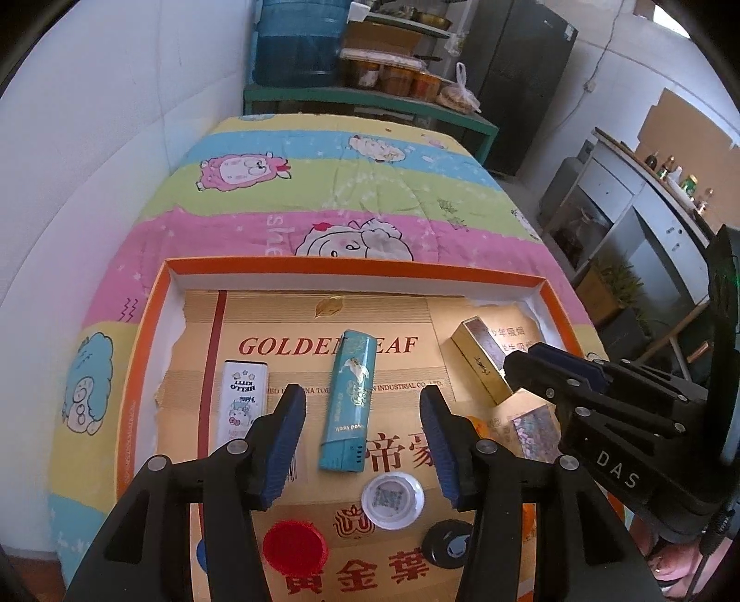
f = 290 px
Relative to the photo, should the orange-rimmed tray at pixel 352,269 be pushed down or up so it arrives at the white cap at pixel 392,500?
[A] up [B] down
[B]
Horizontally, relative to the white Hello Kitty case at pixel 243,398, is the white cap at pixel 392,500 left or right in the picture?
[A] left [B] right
[B]
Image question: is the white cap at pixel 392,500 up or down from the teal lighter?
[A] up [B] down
[B]
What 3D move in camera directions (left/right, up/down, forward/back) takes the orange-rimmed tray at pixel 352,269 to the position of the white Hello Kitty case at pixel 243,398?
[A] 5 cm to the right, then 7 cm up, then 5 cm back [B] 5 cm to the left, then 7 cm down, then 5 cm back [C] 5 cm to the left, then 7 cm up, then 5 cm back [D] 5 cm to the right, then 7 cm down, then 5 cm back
[B]
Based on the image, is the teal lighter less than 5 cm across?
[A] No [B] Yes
[B]
